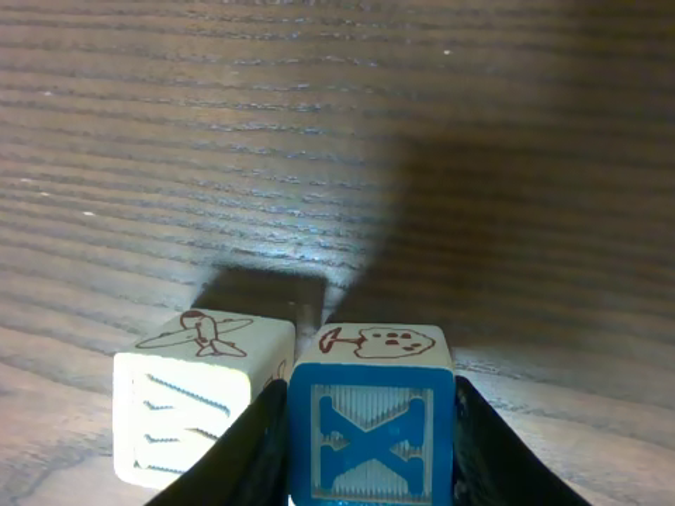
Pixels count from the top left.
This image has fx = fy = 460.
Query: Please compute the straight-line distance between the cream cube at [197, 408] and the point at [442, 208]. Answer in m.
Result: 0.068 metres
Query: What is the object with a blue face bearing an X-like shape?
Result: A toy block
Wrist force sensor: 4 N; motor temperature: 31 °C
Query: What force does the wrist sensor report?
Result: The wrist force sensor reports 4 N.
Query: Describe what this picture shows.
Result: Two pale blocks with reddish-brown drawings sit side by side on a brown wood-grain surface, and dark gripper fingers are on either side of the one with a blue face.
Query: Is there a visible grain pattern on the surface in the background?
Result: Yes, there is.
